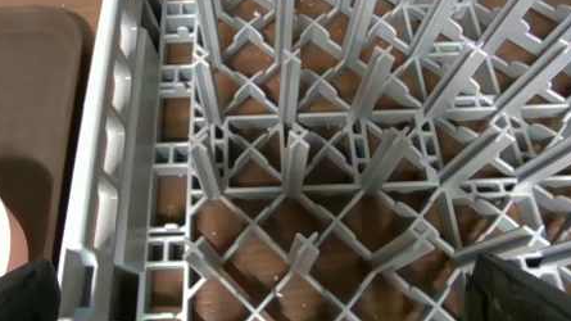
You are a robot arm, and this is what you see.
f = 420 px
Input: I want to know how far the spot at pixel <430, 271> is from the camera. Tell me briefly.
Output: Somewhere near 282 mm.
Input: How far are the spot at pixel <430, 271> and the spot at pixel <113, 126> from each other? Tell me briefly.
Output: Best guess: 220 mm.
Input: I want to know how far the spot at pixel <270, 107> is from the camera. Tell me briefly.
Output: Estimated at 310 mm.
Input: Find the distance between the spot at pixel <390, 199> and the camera. Tell me briefly.
Output: It's roughly 291 mm from the lens.
Input: What distance is the spot at pixel <113, 126> from the camera at? Tell me briefly.
Output: Maybe 236 mm.
Input: What's the depth of the spot at pixel <545, 312> in this frame? Tell me briefly.
Output: 75 mm, roughly.
Input: How far back from the lens is the spot at pixel <272, 226>? Tell me briefly.
Output: About 288 mm from the camera.
